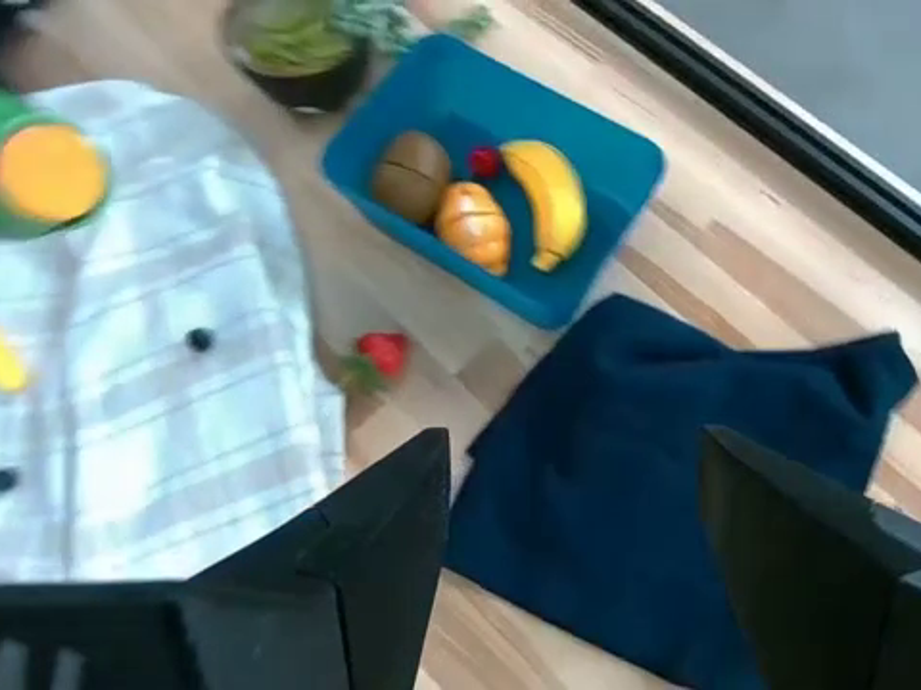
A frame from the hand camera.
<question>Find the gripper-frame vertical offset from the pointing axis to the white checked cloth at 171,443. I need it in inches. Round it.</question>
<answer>Move the gripper 5 in down.</answer>
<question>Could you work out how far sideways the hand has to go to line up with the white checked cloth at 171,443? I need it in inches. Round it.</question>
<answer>Around 9 in to the left.</answer>
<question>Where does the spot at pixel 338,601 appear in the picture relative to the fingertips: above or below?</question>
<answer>The spot at pixel 338,601 appears below the fingertips in the picture.</answer>
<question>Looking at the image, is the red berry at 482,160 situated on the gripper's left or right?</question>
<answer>Left, no doubt.</answer>
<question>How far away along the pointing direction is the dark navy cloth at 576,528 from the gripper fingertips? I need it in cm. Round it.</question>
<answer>Approximately 21 cm.</answer>
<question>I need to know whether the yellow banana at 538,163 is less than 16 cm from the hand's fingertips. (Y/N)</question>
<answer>N</answer>
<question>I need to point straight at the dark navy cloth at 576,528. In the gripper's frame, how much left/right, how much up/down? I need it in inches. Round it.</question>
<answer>You'd move 1 in to the right and 7 in down.</answer>
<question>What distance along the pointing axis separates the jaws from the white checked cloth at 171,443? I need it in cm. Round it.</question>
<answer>Roughly 24 cm.</answer>
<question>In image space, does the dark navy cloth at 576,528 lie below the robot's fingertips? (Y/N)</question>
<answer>Y.</answer>
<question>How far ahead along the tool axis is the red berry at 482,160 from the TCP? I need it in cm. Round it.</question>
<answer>Something like 36 cm.</answer>
